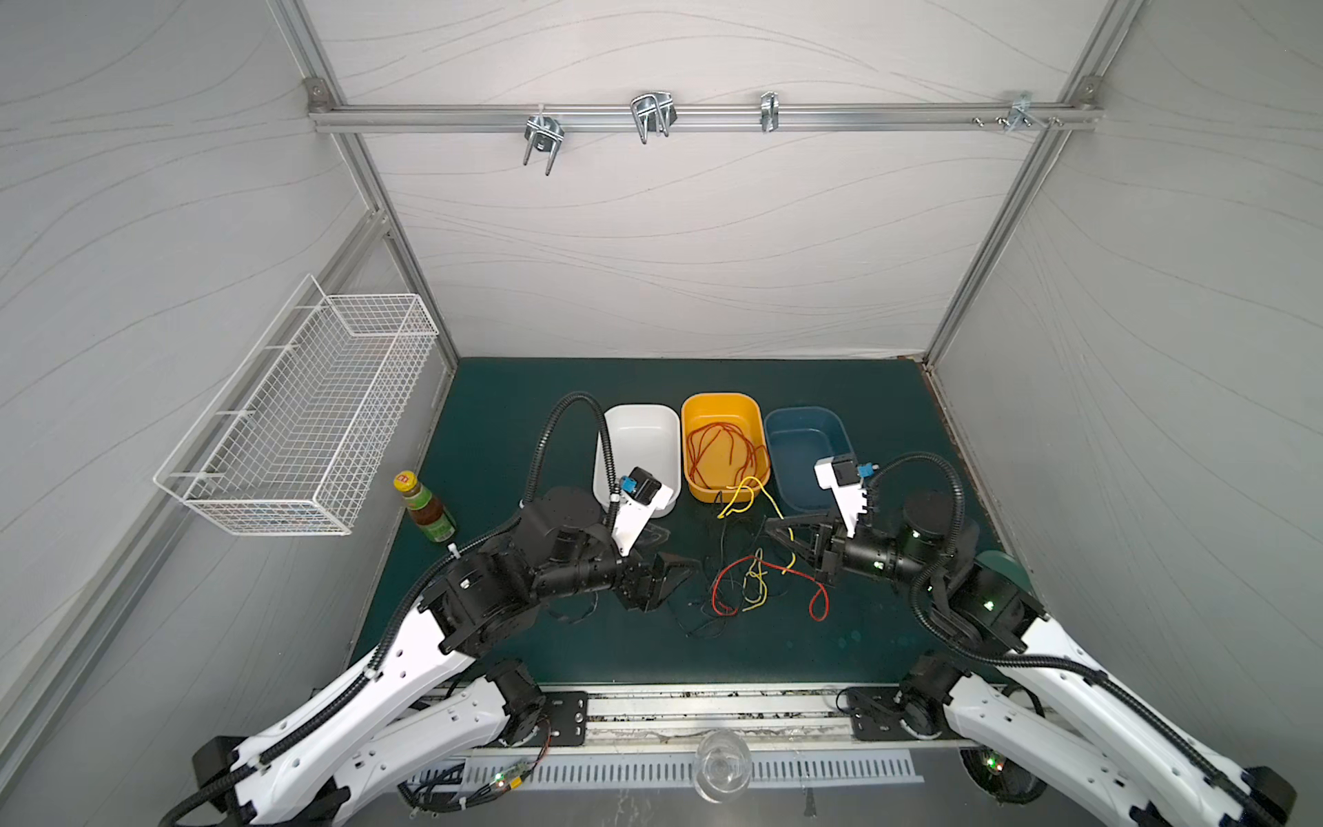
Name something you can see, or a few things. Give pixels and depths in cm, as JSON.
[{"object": "white wire basket", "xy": [298, 433], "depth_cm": 69.7}, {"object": "clear glass cup front", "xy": [721, 768], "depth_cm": 64.6}, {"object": "aluminium crossbar rail", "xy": [630, 116], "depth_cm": 68.5}, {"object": "white vent grille strip", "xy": [499, 774], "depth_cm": 69.3}, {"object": "sauce bottle yellow cap", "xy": [424, 511], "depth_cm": 84.0}, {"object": "metal clamp small", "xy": [768, 113], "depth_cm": 80.3}]
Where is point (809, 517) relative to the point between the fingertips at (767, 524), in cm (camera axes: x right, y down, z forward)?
4.8, -1.6, -2.6
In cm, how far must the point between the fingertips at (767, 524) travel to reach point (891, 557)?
15.4
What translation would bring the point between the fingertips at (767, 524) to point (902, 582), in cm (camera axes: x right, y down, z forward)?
13.6, 4.3, -9.0
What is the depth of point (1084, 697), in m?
0.458
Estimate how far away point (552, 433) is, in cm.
46.7
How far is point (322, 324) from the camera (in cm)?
76.0
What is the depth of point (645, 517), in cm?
56.3
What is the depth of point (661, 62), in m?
0.777
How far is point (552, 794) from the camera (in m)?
0.694
